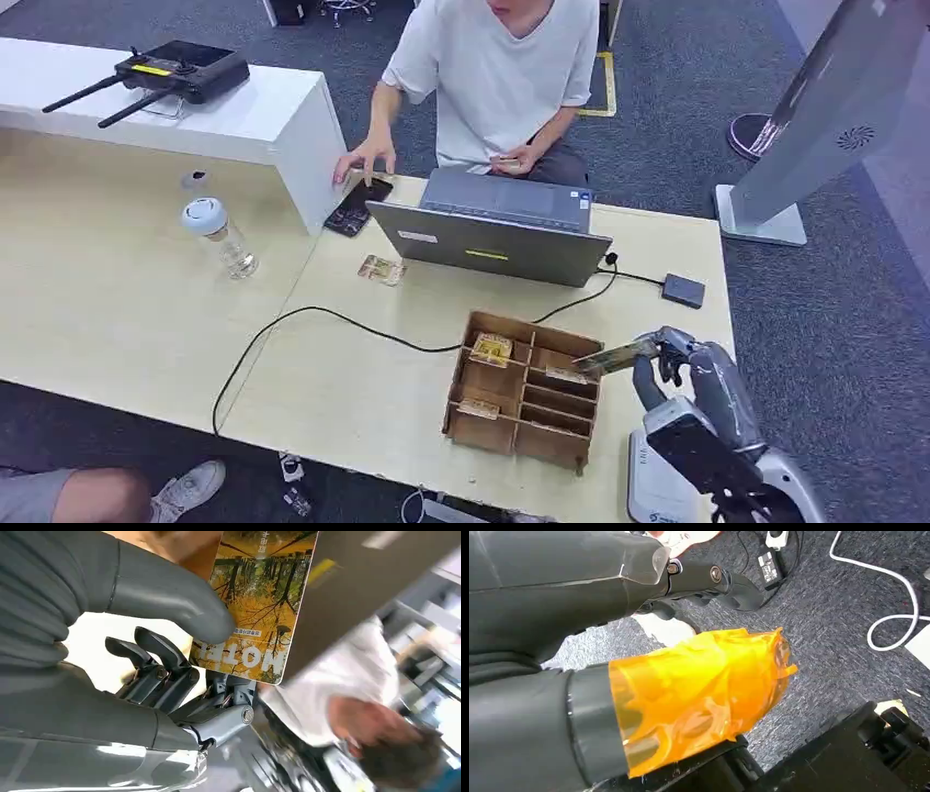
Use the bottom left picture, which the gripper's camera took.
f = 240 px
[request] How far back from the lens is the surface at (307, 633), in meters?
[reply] 0.319
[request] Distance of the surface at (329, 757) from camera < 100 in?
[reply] Yep.
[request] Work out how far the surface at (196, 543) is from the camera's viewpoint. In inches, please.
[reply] 13.9
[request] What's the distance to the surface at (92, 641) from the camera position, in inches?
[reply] 14.7
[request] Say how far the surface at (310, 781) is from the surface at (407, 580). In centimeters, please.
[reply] 183.8
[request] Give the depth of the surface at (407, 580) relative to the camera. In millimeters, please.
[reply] 302
